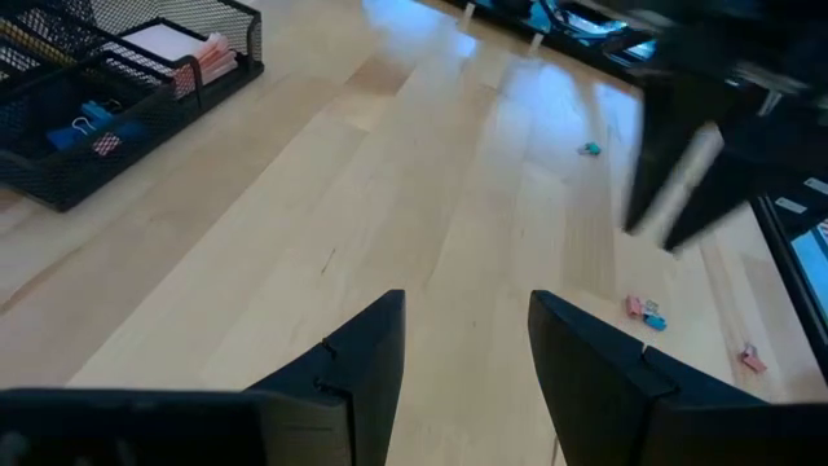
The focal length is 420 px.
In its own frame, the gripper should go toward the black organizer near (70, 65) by 23 cm left and 7 cm up.
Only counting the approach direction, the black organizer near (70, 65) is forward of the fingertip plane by 18 cm.
